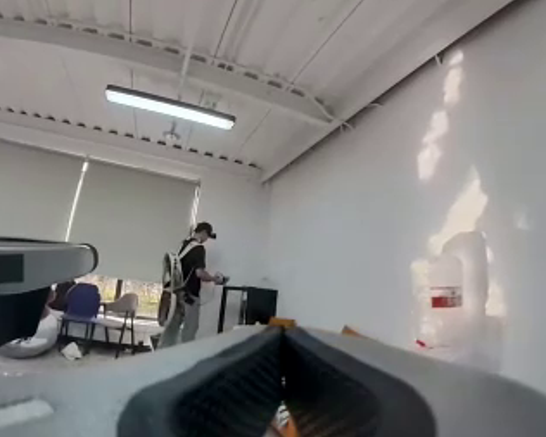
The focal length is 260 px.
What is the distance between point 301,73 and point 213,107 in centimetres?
108.3

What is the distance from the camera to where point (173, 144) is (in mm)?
3561

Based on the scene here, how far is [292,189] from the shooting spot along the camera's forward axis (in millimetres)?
3427

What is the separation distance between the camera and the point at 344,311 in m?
2.135

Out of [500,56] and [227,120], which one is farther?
[227,120]

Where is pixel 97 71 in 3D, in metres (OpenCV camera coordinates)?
(-1.760, -1.421, 2.073)

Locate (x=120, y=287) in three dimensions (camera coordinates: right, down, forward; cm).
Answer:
(-211.3, 98.3, 330.4)

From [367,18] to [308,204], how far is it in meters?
1.993

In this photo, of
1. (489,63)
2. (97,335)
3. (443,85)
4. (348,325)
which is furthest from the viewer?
(97,335)

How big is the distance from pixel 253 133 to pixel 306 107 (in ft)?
3.174

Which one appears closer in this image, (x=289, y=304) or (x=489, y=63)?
(x=489, y=63)

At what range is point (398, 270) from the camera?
1703 millimetres

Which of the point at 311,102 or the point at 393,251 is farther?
the point at 311,102

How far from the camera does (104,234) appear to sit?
3.320 meters

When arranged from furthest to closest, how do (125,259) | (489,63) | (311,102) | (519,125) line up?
(125,259) > (311,102) > (489,63) > (519,125)

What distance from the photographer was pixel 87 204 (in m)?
3.278

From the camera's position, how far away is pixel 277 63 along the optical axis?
6.460 feet

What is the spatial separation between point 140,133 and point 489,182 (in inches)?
151.31

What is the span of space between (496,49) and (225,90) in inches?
80.64

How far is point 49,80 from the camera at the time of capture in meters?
2.133

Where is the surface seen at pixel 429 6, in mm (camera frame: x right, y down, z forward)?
(1038, -1393, 1234)

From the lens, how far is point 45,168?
307.3 centimetres

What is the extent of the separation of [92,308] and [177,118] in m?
2.613
